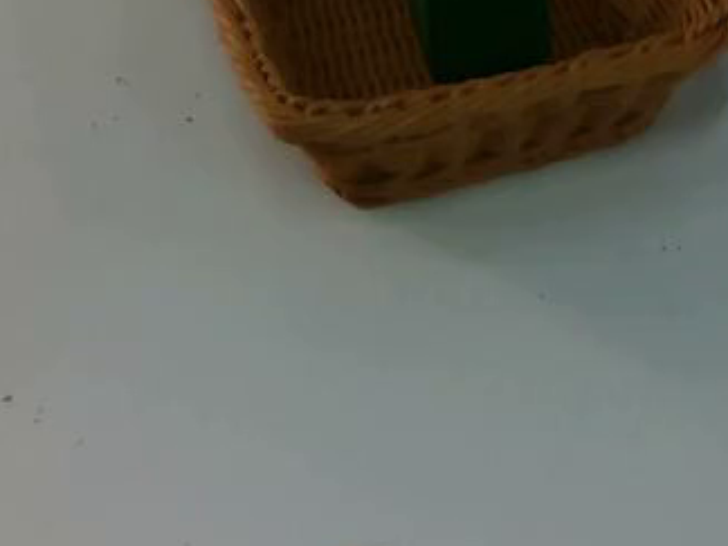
Check whether the spot at pixel x=57, y=43 lies at a greater depth than the spot at pixel x=299, y=117.
(A) No
(B) Yes
(B)
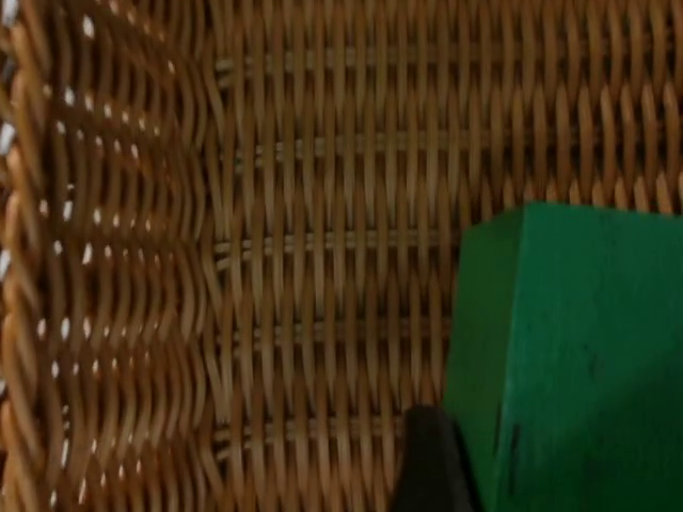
Check whether the spot at pixel x=574, y=266 lies at a greater depth than the spot at pixel x=433, y=331.
(A) No
(B) Yes
(A)
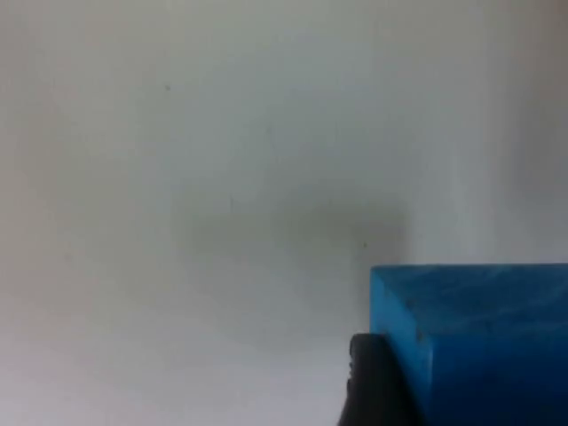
Check whether the spot at pixel x=34, y=335 lies at a greater depth than the spot at pixel x=533, y=234.
(A) Yes
(B) No
(B)
